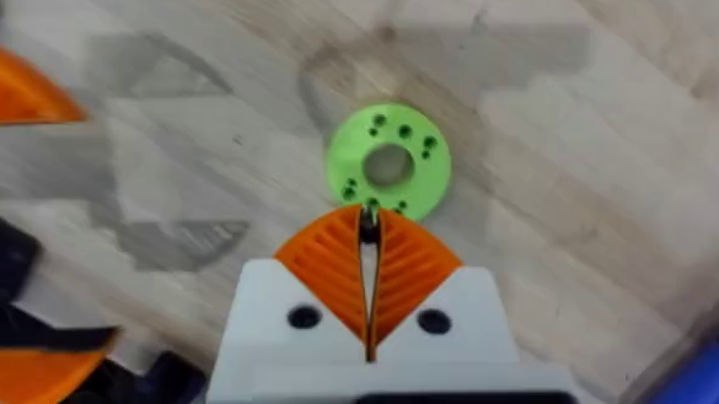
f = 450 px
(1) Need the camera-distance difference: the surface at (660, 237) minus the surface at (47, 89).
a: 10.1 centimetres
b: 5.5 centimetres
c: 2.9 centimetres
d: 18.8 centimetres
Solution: d
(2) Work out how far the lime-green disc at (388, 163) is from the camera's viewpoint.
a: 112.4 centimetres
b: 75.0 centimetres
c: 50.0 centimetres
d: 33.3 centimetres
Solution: d
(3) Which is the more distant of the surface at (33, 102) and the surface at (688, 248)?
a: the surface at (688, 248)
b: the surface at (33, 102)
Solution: a
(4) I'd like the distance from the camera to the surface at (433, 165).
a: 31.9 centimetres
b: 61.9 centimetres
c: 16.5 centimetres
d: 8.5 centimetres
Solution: a
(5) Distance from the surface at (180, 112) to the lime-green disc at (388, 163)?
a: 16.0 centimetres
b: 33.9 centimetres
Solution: a
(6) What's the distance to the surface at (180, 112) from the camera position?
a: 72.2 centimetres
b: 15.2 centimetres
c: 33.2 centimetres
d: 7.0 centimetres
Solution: c
